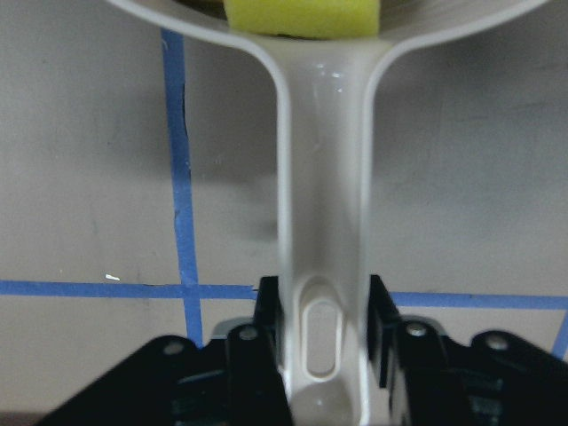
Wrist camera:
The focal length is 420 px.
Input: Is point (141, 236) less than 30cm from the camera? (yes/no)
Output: yes
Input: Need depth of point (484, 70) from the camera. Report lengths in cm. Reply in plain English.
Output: Estimated at 20cm.
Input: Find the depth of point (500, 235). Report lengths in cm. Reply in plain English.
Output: Close to 23cm.
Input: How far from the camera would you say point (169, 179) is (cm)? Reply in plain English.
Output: The depth is 22cm.
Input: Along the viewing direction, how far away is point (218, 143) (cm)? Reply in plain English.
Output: About 21cm from the camera.
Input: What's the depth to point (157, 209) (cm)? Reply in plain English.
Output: It's 22cm away.
